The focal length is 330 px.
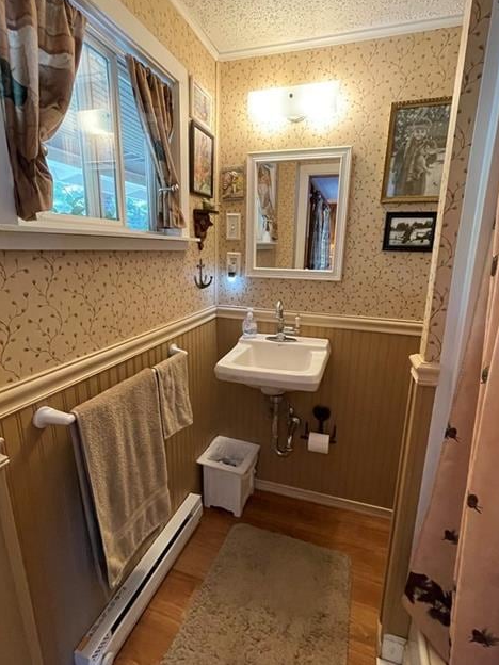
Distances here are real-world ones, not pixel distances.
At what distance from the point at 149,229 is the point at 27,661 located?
1.41 m

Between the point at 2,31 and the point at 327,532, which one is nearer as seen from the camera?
the point at 2,31

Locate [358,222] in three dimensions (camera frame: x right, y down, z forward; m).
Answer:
(0.55, -0.56, 1.66)

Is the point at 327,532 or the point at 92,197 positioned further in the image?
the point at 327,532

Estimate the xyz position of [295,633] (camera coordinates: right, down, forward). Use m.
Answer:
(0.19, 1.21, 1.31)

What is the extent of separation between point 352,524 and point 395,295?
1.30 m

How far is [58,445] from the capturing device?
99 centimetres

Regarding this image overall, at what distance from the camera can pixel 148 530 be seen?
1.30m

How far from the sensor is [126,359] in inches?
49.0

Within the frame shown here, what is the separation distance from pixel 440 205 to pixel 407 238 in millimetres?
722

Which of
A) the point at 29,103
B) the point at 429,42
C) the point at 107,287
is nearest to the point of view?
the point at 29,103

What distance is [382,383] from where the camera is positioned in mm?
1740

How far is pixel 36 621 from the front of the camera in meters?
0.98

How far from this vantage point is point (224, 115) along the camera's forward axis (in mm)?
1764

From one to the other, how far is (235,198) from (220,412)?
1.29 meters

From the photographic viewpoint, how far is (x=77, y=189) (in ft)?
3.63

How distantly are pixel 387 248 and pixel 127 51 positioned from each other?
1.34 meters

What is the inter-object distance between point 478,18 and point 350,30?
920 mm

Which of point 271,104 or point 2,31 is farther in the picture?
point 271,104

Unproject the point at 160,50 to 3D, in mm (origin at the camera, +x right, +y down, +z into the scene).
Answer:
(-337, -1072, 1262)

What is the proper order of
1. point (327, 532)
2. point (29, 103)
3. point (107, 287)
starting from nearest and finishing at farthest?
point (29, 103)
point (107, 287)
point (327, 532)

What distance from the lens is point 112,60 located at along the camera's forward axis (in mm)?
1170

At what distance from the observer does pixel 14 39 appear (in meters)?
0.77
